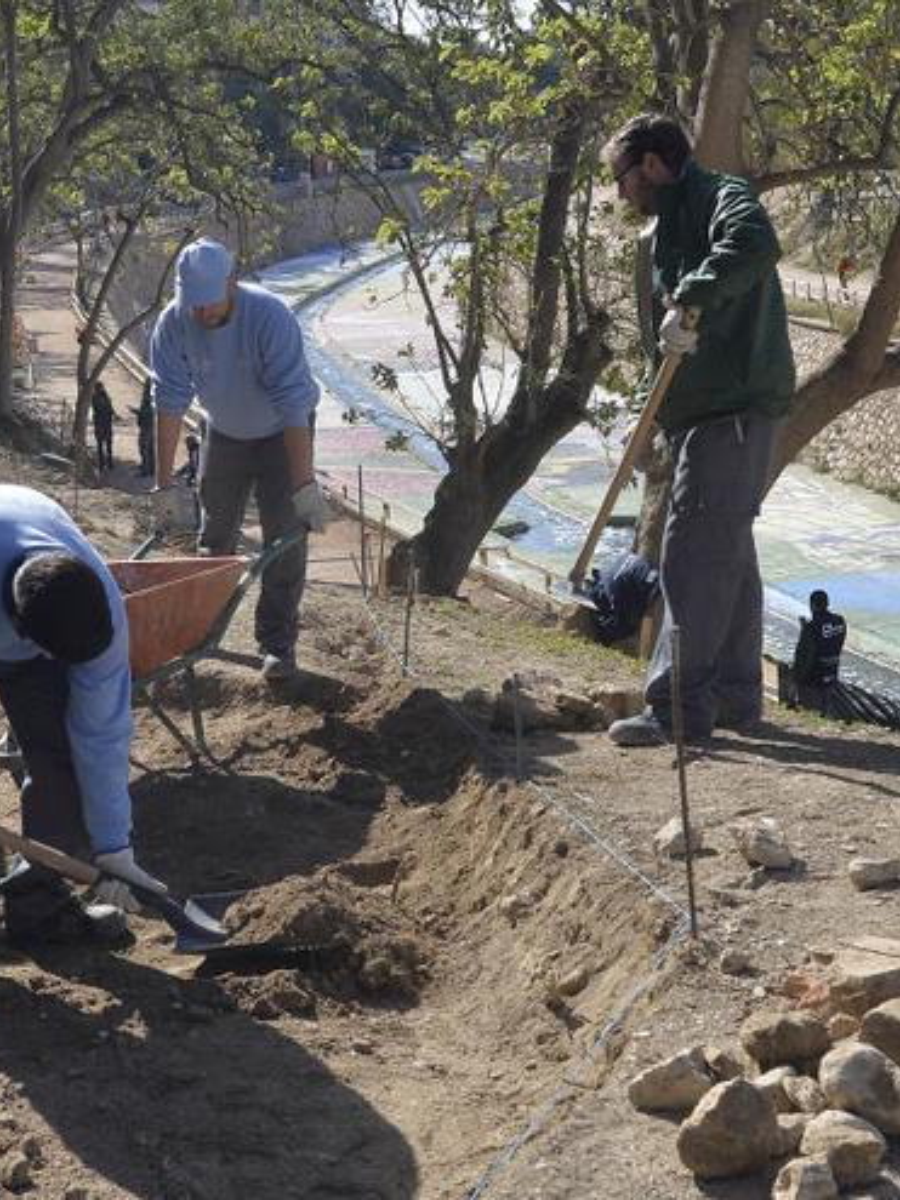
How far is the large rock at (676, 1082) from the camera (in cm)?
398.0
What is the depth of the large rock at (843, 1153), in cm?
356.8
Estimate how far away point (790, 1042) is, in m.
4.043
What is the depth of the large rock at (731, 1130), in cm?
367.8
